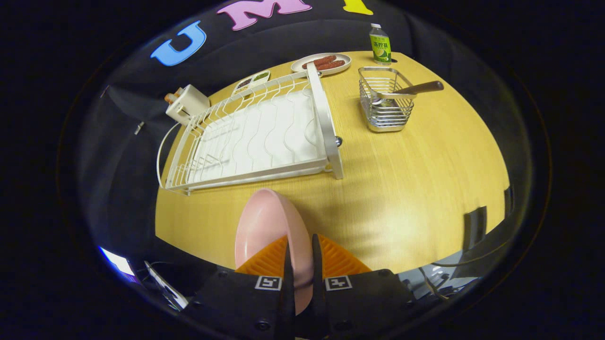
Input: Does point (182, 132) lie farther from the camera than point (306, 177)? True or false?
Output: true
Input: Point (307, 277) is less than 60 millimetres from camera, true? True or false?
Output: false
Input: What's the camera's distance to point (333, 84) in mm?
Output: 332
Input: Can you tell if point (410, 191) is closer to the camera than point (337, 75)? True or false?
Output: true
